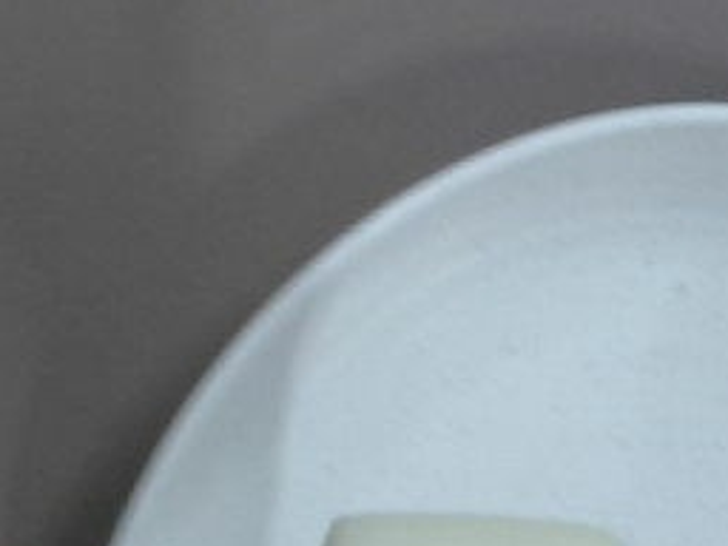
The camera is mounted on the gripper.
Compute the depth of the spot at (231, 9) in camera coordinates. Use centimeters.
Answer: That's 20.9cm.
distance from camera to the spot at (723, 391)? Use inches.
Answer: Roughly 8.8in.
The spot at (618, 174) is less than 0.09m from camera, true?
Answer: No
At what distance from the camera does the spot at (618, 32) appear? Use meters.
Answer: I'd say 0.225m.
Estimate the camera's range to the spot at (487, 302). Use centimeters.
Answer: The camera is 21.3cm from the spot at (487, 302).
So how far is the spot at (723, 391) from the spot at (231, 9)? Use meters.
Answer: Around 0.103m, point to point.
